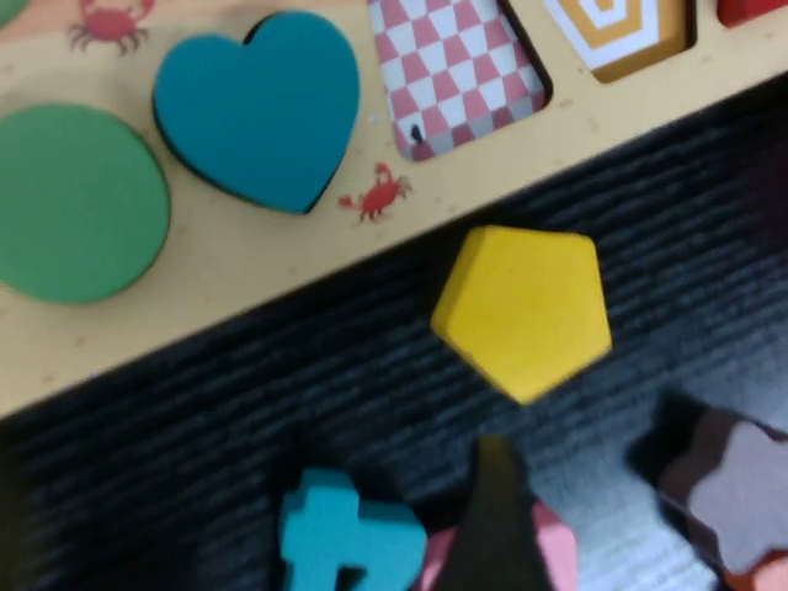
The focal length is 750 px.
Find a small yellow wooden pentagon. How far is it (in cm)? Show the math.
Position in the image: (521, 310)
Edges: (465, 242), (593, 360)
Apparent size = √((593 - 465)² + (360 - 242)²) = 174 px
Actual size ≈ 3.3 cm
Depth = focal length · actual size / apparent size = 750 · 3.3 / 174 = 14.2 cm
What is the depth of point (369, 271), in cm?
15.2
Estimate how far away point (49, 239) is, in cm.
13.1
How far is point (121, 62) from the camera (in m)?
0.136
